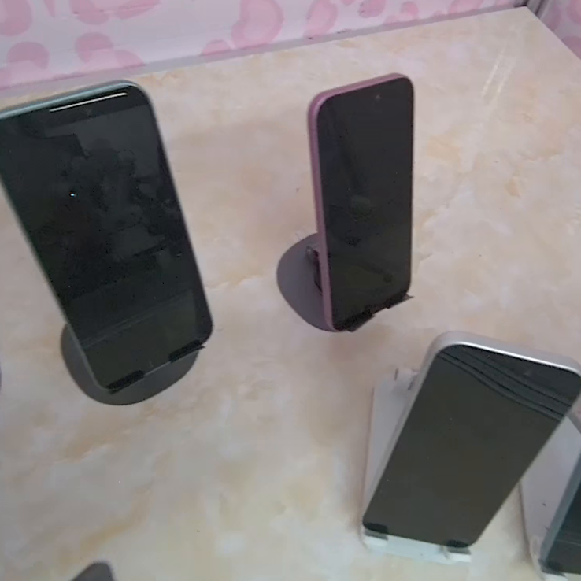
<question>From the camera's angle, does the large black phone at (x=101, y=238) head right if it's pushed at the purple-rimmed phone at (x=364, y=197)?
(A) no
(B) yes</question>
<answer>B</answer>
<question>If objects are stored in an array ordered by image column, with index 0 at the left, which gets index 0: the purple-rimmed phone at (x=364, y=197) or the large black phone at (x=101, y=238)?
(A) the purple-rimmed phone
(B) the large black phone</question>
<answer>B</answer>
